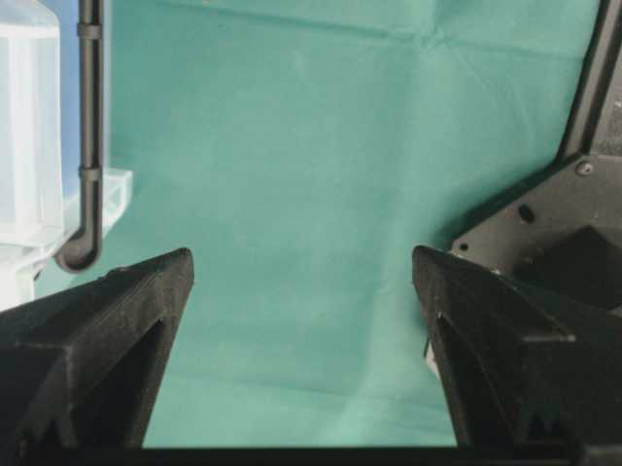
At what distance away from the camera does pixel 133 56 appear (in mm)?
354

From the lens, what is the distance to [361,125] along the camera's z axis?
1.200 ft

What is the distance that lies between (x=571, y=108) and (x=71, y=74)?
26.5cm

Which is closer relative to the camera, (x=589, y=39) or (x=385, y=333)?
(x=589, y=39)

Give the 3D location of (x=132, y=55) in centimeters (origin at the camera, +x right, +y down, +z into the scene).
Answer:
(-9.8, -10.4, 35.4)

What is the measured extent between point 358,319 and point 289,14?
19.5 centimetres

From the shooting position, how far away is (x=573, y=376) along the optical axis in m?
0.084

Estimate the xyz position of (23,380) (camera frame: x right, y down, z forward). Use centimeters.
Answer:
(-3.7, 1.8, 8.2)

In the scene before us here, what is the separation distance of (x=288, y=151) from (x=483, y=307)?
0.270 meters

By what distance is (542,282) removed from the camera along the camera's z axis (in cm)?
36.8

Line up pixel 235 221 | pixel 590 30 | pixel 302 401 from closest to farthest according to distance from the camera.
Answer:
pixel 590 30
pixel 235 221
pixel 302 401

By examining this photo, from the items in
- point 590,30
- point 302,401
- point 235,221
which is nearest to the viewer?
point 590,30

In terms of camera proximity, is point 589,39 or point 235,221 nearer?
point 589,39

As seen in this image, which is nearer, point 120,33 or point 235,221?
point 120,33

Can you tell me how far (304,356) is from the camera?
428mm

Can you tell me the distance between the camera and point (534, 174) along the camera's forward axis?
0.372 m

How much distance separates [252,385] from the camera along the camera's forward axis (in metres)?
0.439

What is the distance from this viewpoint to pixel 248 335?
423 millimetres

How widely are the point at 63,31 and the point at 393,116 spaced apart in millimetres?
190

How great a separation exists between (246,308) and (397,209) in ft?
0.387

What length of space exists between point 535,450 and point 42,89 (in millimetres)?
184

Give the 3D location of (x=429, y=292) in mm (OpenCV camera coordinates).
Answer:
(29, 12, 151)

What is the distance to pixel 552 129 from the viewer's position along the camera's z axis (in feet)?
1.186
